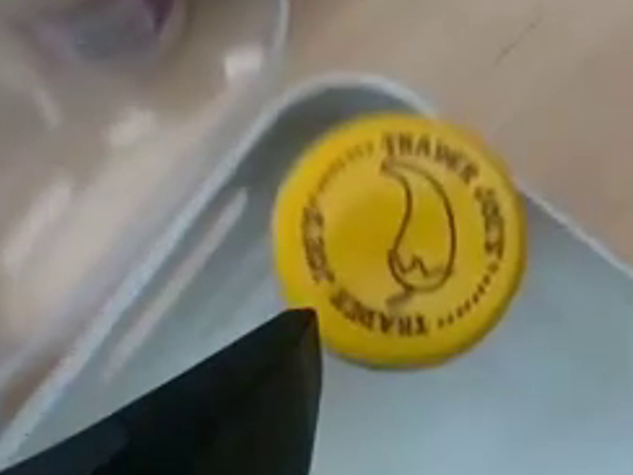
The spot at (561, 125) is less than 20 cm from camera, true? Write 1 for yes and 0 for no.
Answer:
0
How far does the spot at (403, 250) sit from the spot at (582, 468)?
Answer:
approximately 14.7 cm
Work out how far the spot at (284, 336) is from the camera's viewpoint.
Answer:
approximately 9.8 cm
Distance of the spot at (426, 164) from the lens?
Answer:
approximately 15.6 cm
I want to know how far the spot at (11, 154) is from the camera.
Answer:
approximately 28.1 cm
